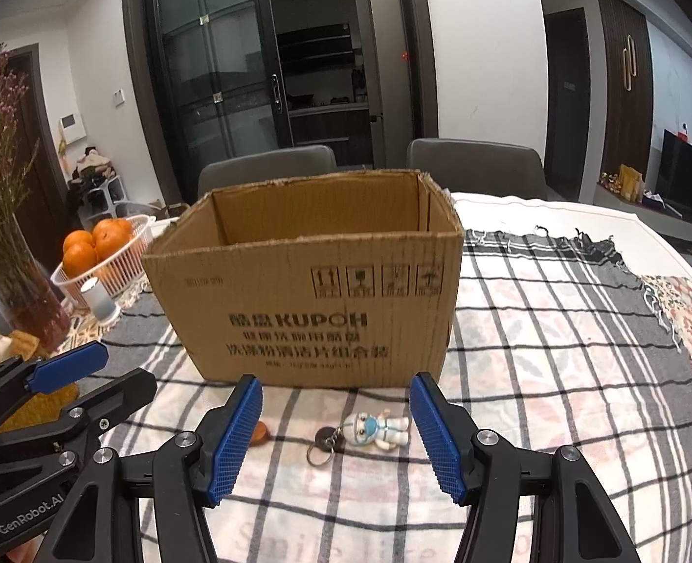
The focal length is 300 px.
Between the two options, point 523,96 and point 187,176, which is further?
point 187,176

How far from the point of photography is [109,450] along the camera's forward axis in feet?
0.184

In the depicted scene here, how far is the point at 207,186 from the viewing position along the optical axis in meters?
0.691

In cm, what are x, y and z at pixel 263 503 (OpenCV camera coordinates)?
(-6.2, 16.8, 17.8)

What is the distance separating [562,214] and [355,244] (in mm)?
608

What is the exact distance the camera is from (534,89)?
1.025m

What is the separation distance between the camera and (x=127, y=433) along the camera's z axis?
0.223 metres

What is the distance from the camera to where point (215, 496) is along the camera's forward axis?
5.7cm

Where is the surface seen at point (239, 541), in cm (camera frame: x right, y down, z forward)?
(-7.7, 19.0, 15.0)

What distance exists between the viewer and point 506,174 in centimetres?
63.5

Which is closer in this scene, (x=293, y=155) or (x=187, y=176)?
(x=293, y=155)

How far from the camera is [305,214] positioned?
315mm

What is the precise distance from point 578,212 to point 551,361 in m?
0.502

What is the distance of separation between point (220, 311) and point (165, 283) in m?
0.049

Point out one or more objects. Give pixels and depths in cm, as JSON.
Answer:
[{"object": "white figure keychain", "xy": [377, 430], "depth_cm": 20.7}, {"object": "open cardboard box", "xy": [311, 302], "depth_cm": 19.9}]

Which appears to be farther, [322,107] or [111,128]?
[322,107]

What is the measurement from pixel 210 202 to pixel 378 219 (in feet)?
0.607

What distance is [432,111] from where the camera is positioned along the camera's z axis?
1200mm
